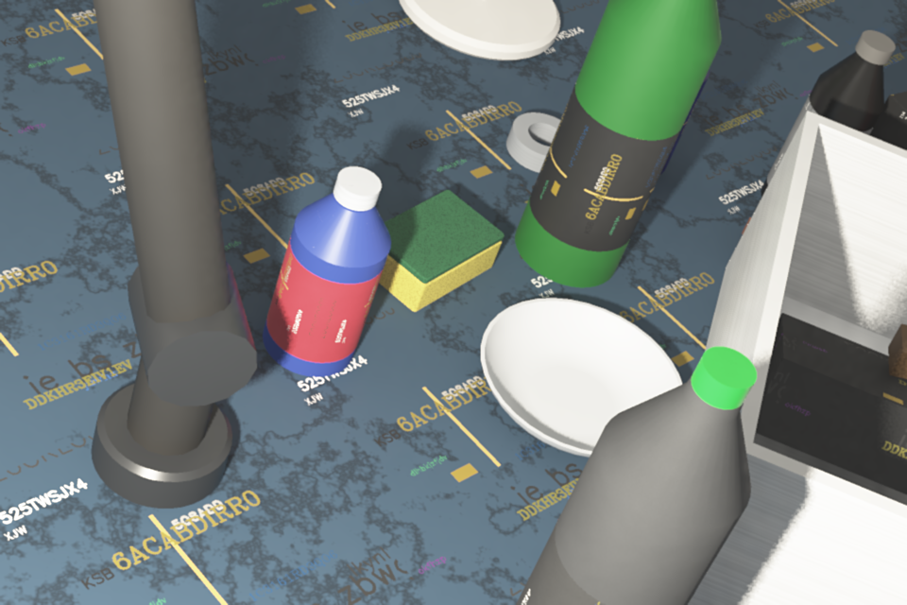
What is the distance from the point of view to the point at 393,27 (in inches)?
63.41

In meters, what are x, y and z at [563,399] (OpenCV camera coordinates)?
(0.082, 0.072, 1.312)

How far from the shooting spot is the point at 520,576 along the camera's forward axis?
46.56 inches

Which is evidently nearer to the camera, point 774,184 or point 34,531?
point 34,531

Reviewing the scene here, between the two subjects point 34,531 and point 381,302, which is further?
point 381,302

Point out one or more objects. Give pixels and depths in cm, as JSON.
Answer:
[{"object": "bowl", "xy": [571, 369], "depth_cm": 133.9}]

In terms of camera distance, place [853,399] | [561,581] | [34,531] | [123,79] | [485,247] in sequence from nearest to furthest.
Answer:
[123,79] → [561,581] → [34,531] → [853,399] → [485,247]

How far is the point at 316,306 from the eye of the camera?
3.991ft

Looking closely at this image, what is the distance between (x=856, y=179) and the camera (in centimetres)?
139.3

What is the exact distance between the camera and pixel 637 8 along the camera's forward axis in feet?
4.150

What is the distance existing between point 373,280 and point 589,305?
21.2 centimetres

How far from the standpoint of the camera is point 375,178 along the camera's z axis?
1191mm

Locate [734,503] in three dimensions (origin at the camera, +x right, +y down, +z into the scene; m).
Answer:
(0.150, 0.107, 0.940)

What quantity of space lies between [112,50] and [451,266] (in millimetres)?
482

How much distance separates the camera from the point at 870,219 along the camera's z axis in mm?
1412

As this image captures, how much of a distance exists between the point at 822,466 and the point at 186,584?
51.0 cm

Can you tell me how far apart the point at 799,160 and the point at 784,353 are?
15.0cm

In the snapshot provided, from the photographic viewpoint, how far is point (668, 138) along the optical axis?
1327 millimetres
